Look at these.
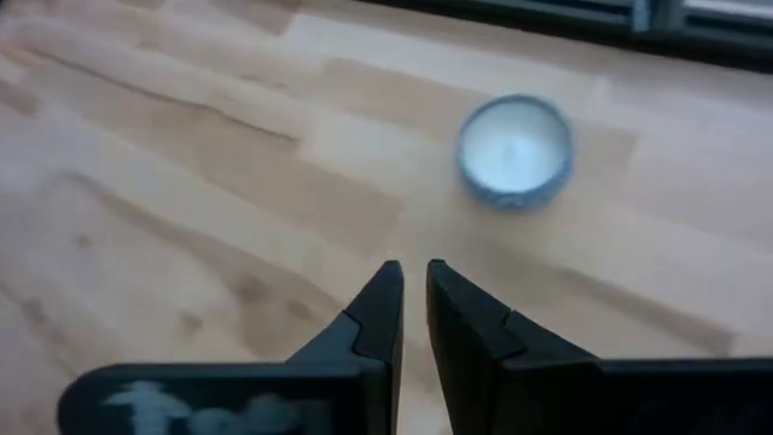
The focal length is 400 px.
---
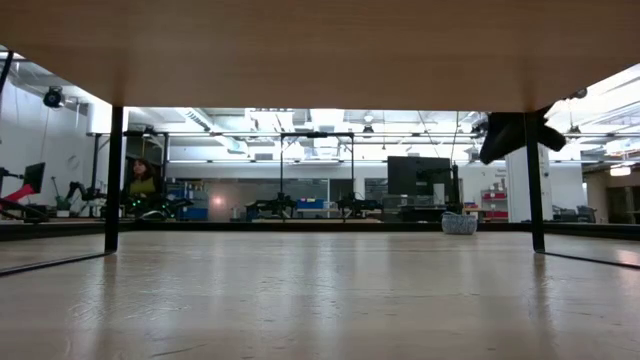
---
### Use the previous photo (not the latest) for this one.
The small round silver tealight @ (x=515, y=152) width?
6.0cm

